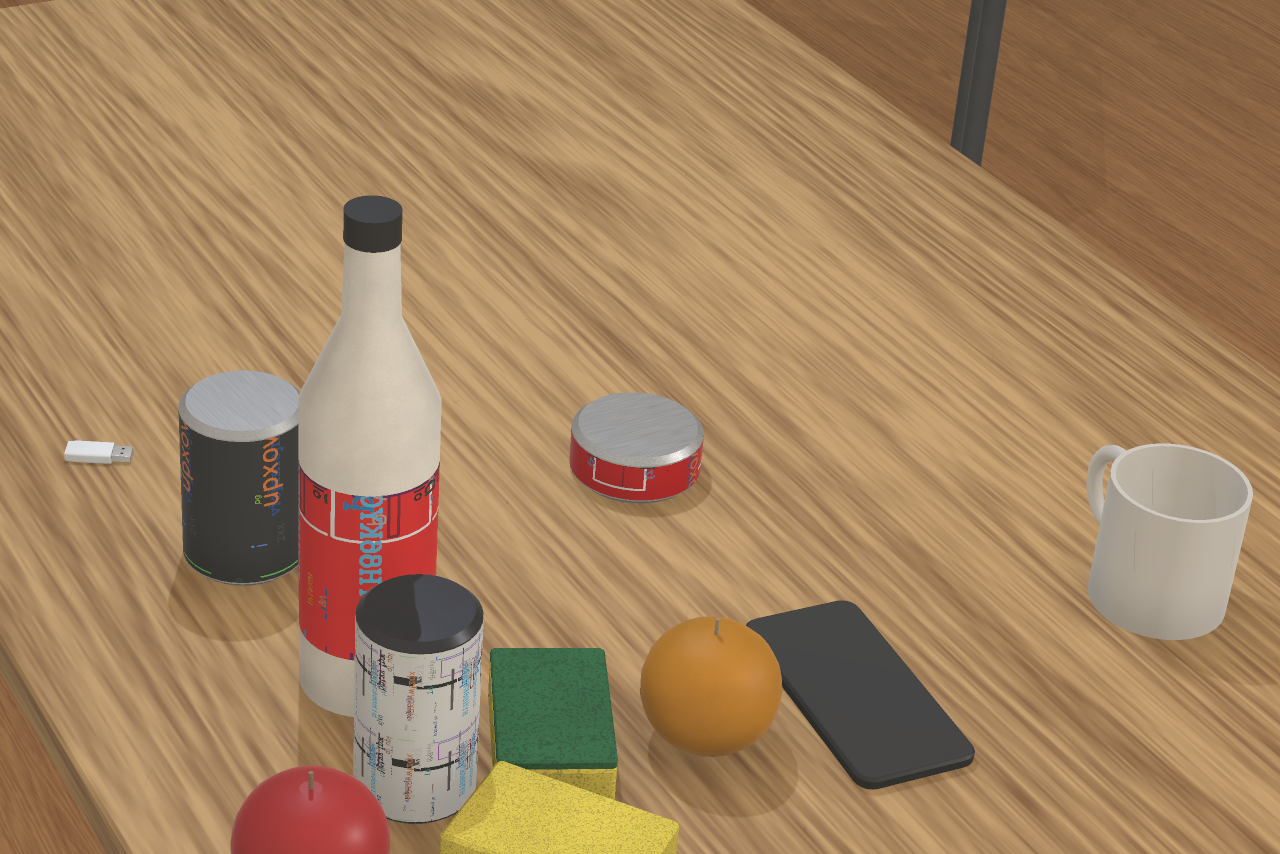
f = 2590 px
Is the gap between the camera and the can seen at (417, 696) smaller than 0.75m?

No.

At what distance from the camera does point (812, 710) appear (metres)? Leave out the unit.

1.47

Tell me the distance between the camera and the phone seen at (862, 696). Measure in metres. Leave out the unit.

1.48

Find the depth of point (1105, 587). Measure in metres. Leave out the unit.

1.57

The mug seen at (1161, 552) is how far from the camera (metres)? Leave out the unit.

1.53

Tell me how far it is between point (1105, 587) and the can seen at (417, 696). Measure in metres. Leave out the unit.

0.47

How far from the camera would you say point (247, 475) is (metres)? Leave out the unit.

1.50

Compute the depth of point (233, 530) in camera coordinates. Measure in metres. Leave out the unit.

1.52

